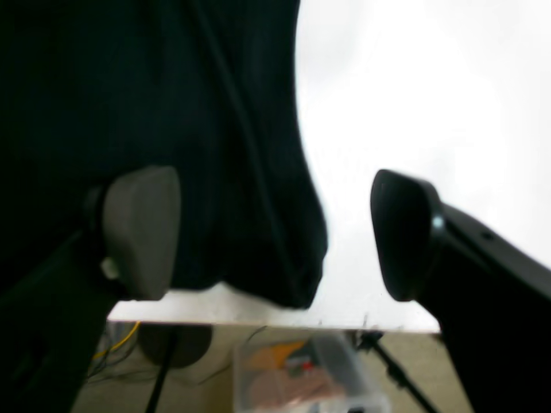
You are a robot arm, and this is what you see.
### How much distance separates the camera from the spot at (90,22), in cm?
Its depth is about 17.0cm.

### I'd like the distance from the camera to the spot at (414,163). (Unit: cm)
Somewhere near 20.7cm.

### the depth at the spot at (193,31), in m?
0.176m.

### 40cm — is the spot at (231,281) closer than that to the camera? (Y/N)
Y

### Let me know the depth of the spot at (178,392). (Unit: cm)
I'd estimate 96.2cm.

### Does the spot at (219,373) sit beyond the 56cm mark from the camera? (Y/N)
Y

